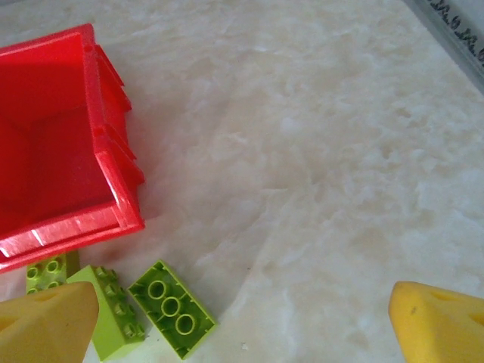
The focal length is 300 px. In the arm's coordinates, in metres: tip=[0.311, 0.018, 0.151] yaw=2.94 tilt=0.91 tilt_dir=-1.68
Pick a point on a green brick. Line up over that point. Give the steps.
Green brick: pixel (184, 321)
Where the gripper would land: (263, 316)
Error right in the image ~ -0.055 m
Error up in the image ~ -0.004 m
Image right, in the arm's axes = (cos(yaw), sin(yaw)) = (cos(2.94), sin(2.94)) = (-0.980, 0.200)
Image up, in the arm's axes = (-sin(yaw), cos(yaw)) = (-0.200, -0.980)
Move = error right * image right + error up * image up = -0.055 * (-0.980, 0.200) + (-0.004) * (-0.200, -0.980) = (0.055, -0.007) m
Target = tip + move = (0.311, 0.018) + (0.055, -0.007) = (0.366, 0.011) m
Length of the move = sqrt(0.055**2 + (-0.007)**2) = 0.055 m
Already lined up (within 0.02 m)? 0.055 >= 0.02, so no
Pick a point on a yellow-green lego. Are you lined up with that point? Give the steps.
Yellow-green lego: pixel (48, 274)
Where the gripper would land: (263, 316)
Error right in the image ~ -0.163 m
Error up in the image ~ 0.029 m
Image right, in the arm's axes = (cos(yaw), sin(yaw)) = (cos(2.94), sin(2.94)) = (-0.980, 0.200)
Image up, in the arm's axes = (-sin(yaw), cos(yaw)) = (-0.200, -0.980)
Move = error right * image right + error up * image up = -0.163 * (-0.980, 0.200) + 0.029 * (-0.200, -0.980) = (0.154, -0.061) m
Target = tip + move = (0.311, 0.018) + (0.154, -0.061) = (0.465, -0.043) m
Length of the move = sqrt(0.154**2 + (-0.061)**2) = 0.166 m
Lined up (within 0.02 m)? 0.166 >= 0.02, so no
